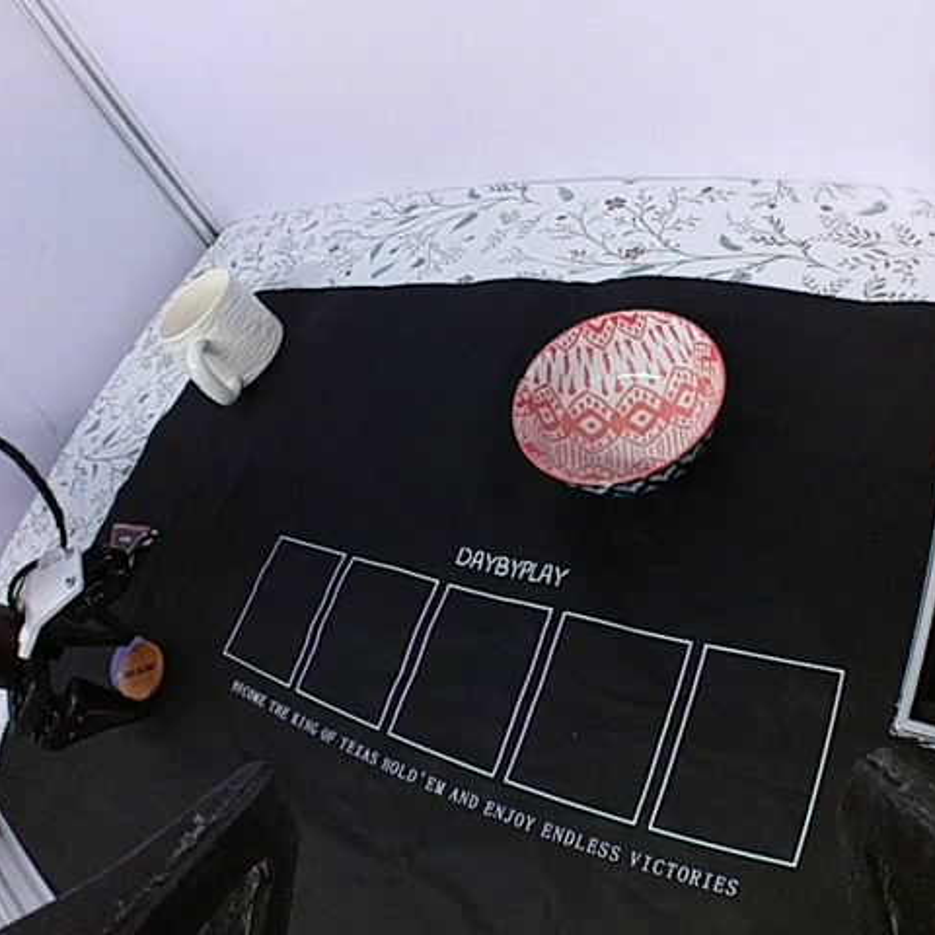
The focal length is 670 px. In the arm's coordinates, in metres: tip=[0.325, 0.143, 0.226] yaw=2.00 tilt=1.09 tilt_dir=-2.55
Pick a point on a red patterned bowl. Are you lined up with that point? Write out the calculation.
Red patterned bowl: pixel (618, 404)
Going straight down, the gripper lands at: (715, 844)
Error right in the picture: about -0.027 m
Error up in the picture: about 0.250 m
Picture right, in the arm's axes = (cos(yaw), sin(yaw)) = (cos(2.00), sin(2.00)) = (-0.416, 0.909)
Picture up, in the arm's axes = (-sin(yaw), cos(yaw)) = (-0.909, -0.416)
Move = error right * picture right + error up * picture up = -0.027 * (-0.416, 0.909) + 0.250 * (-0.909, -0.416) = (-0.216, -0.129) m
Target = tip + move = (0.325, 0.143) + (-0.216, -0.129) = (0.109, 0.014) m
Distance to move = sqrt((-0.216)^2 + (-0.129)^2) = 0.252 m
Lined up (within 0.02 m)? 0.252 >= 0.02, so no
